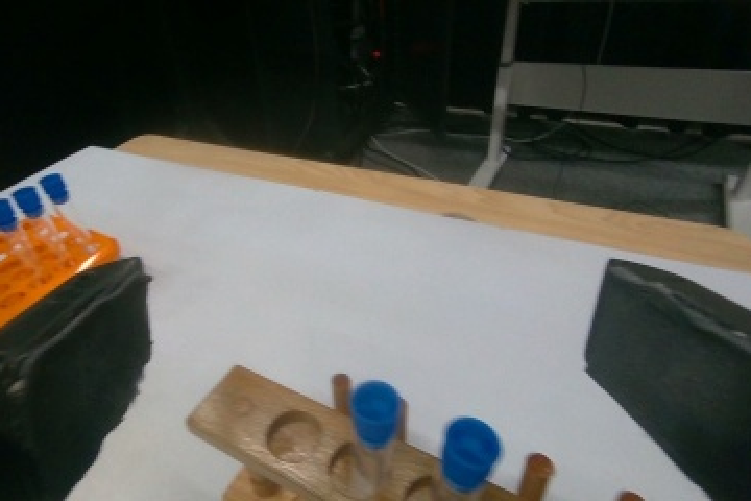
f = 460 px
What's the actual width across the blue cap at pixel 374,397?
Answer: Probably around 1.4 centimetres.
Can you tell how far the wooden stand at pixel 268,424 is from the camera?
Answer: About 18.6 centimetres from the camera.
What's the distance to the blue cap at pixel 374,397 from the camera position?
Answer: 14.7 centimetres, roughly.
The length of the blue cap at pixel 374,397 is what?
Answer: It's 2.1 centimetres long.
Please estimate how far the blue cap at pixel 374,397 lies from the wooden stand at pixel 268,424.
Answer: Straight line: 6.0 centimetres.
